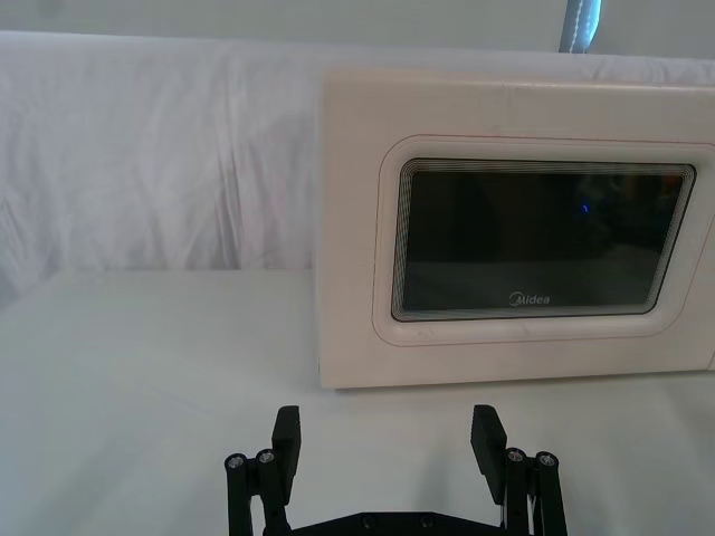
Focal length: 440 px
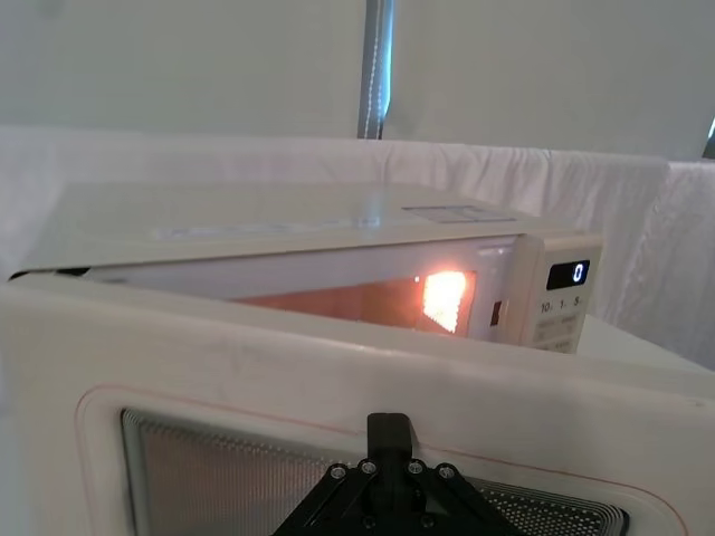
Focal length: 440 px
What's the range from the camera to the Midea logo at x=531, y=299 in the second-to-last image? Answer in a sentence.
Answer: It's about 14 inches away.
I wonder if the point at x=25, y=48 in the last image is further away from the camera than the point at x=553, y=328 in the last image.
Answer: Yep.
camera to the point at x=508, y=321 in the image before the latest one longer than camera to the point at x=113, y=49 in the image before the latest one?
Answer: Nope.
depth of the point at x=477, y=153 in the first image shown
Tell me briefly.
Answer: Somewhere near 12 inches.
